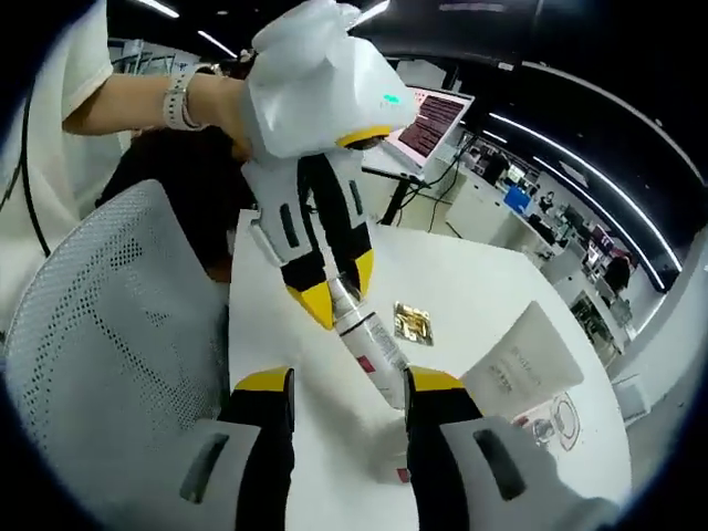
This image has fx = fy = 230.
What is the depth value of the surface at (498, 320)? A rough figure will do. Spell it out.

Forty-one centimetres.

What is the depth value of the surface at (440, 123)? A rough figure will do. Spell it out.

Forty-five centimetres.

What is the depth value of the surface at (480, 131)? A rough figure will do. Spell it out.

Four hundred centimetres.

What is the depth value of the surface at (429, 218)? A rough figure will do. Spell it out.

Two hundred seventy-nine centimetres.

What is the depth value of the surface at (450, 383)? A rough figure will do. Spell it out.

Eight centimetres.

